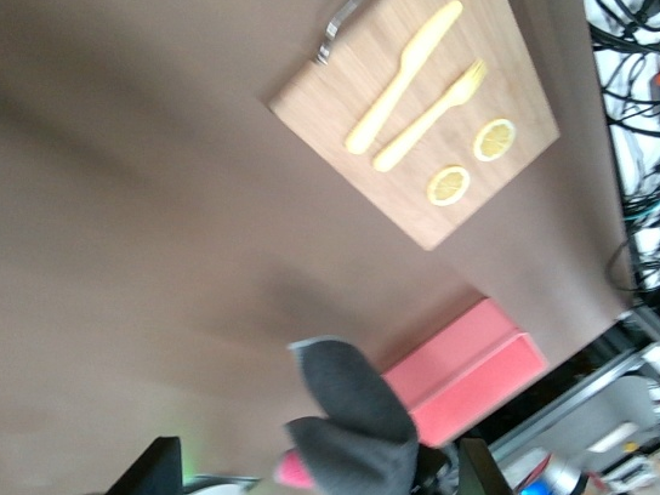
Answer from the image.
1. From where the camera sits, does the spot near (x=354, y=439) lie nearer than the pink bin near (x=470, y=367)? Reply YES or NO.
YES
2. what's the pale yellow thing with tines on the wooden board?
a fork
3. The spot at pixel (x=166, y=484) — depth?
Roughly 13.8cm
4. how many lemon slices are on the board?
two
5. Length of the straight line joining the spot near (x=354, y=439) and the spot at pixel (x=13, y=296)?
Roughly 37.7cm
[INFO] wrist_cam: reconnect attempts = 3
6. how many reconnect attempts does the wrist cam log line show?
3 attempts
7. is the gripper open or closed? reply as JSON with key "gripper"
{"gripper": "open"}
